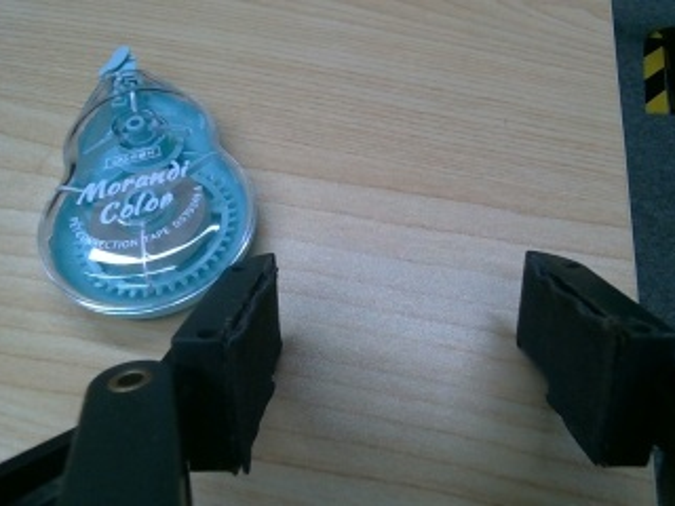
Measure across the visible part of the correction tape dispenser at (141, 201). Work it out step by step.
Physical span ~ 6.0 cm
Endpoints: (68, 293), (209, 119)
Apparent span = sqrt((209 - 68)**2 + (293 - 119)**2) = 224 px
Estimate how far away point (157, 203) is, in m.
0.110
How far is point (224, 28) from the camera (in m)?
0.174
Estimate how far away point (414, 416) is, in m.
0.101
